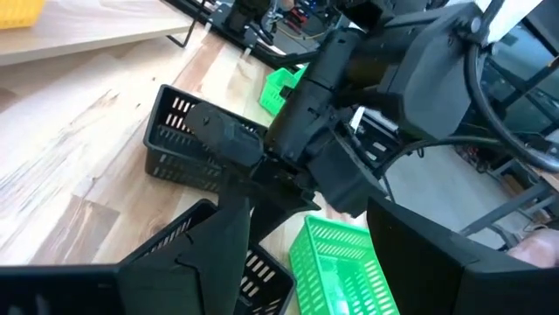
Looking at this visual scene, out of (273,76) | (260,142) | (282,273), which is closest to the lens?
(260,142)

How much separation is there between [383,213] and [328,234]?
261 mm

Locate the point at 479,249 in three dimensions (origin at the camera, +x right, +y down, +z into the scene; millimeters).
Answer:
(45, 20, 64)

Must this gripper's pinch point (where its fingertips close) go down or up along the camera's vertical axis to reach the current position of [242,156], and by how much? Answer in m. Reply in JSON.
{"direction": "up", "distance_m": 0.022}

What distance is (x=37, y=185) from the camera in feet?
0.76

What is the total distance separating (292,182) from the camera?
8.66 inches

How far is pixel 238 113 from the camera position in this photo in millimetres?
495

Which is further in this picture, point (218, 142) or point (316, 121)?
point (316, 121)

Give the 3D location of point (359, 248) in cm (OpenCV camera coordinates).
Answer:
(10.3, 11.8, 37.7)

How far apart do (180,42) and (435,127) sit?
512 mm

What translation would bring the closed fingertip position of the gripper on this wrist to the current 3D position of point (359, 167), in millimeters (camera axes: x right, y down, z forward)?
(41, -14, 79)

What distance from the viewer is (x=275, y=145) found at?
0.21 meters

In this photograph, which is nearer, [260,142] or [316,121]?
[260,142]

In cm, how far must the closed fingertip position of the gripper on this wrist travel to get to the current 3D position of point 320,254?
26.8

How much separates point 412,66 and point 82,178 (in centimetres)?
28.4

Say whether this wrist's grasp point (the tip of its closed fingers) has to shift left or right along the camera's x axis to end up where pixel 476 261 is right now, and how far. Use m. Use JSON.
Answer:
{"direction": "right", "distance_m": 0.031}

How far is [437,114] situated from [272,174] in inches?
4.49

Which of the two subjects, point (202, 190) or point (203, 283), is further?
point (202, 190)

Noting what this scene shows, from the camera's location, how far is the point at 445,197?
3.68 meters

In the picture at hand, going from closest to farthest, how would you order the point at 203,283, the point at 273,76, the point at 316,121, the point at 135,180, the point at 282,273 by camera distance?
1. the point at 203,283
2. the point at 316,121
3. the point at 282,273
4. the point at 135,180
5. the point at 273,76

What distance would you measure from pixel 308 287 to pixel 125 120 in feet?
0.92

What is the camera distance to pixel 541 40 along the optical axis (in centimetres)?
380.4

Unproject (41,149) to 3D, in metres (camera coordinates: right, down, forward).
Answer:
(-0.219, -0.010, 0.254)

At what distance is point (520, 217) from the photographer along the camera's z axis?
10.855 feet

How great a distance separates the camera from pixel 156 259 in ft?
0.20

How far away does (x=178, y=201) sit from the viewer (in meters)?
0.30

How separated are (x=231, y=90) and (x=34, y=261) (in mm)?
399
